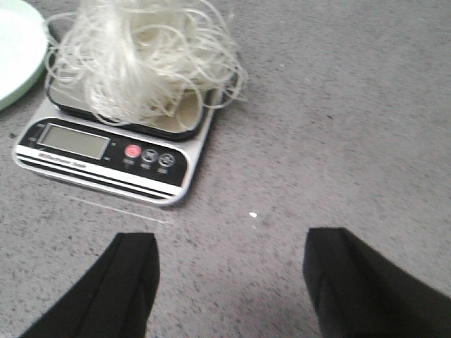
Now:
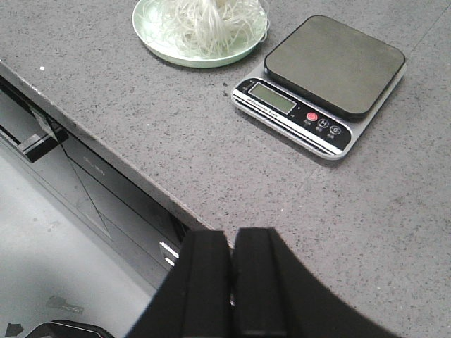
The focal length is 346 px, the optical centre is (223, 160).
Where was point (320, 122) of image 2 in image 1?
[146, 156]
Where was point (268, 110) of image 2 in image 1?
[72, 162]
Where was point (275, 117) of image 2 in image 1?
[82, 169]
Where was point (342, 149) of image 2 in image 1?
[181, 185]
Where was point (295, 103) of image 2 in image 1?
[108, 139]
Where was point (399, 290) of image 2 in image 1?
out of view
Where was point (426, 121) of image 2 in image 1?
[275, 103]
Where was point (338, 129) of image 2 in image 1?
[170, 158]
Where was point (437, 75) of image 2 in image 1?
[275, 40]
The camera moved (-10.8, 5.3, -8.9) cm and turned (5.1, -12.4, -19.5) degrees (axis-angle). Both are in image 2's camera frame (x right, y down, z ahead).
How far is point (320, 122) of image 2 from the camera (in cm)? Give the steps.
Match in image 1: (146, 156)
Lens distortion: small
Corrected for the turn = (146, 156) rotated by (-5.1, 12.4, 19.5) degrees = (221, 174)
Disparity in x = 221 − 320 = -99 px
Pixels from centre = 221 − 223 = -2 px
Depth = (focal length × move right − pixels from centre × move ahead) ÷ disparity = (346 × (-10.8) − (-2) × (-8.9)) ÷ (-99) = (-3736.8 − 17.8) ÷ (-99) = -3754.6 ÷ (-99) = 37.9 cm
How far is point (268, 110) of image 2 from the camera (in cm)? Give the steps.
Match in image 1: (72, 162)
Lens distortion: small
Corrected for the turn = (72, 162) rotated by (-5.1, 12.4, 19.5) degrees = (156, 156)
Disparity in x = 156 − 268 = -112 px
Pixels from centre = 156 − 223 = -67 px
Depth = (focal length × move right − pixels from centre × move ahead) ÷ disparity = (346 × (-10.8) − (-67) × (-8.9)) ÷ (-112) = (-3736.8 − 596.3) ÷ (-112) = -4333.1 ÷ (-112) = 38.7 cm
